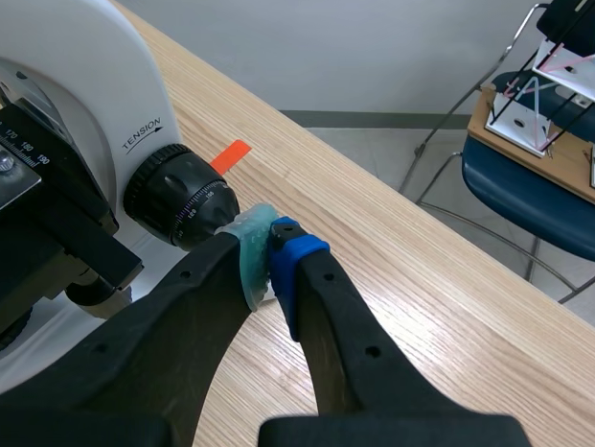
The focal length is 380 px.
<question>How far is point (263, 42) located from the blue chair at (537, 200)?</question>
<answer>82.6 cm</answer>
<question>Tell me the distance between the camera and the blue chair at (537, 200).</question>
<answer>88.7 cm</answer>
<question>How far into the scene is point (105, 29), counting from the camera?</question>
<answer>15.5 cm</answer>
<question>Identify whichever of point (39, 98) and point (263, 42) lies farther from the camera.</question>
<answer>point (263, 42)</answer>
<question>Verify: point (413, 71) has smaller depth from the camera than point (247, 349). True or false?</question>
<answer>false</answer>
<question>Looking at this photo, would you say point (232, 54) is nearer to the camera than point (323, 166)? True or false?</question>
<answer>false</answer>
